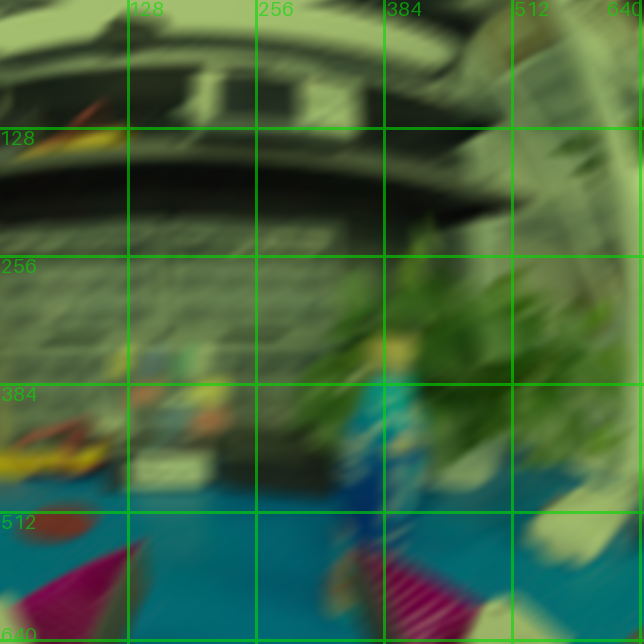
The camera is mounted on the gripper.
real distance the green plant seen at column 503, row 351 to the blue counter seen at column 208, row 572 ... 34.2 cm
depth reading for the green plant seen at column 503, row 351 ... 38.3 cm
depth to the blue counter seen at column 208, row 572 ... 33.1 cm
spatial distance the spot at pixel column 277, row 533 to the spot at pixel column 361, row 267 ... 57.0 cm
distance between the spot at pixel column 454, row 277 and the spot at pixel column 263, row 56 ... 60.5 cm
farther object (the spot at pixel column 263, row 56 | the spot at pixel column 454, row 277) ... the spot at pixel column 454, row 277
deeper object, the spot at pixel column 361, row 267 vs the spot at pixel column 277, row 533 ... the spot at pixel column 361, row 267
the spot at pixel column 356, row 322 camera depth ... 53.9 cm
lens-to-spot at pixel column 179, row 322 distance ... 63.0 cm
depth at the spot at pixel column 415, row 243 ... 89.8 cm
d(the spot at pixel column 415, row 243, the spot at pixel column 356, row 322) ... 42.8 cm
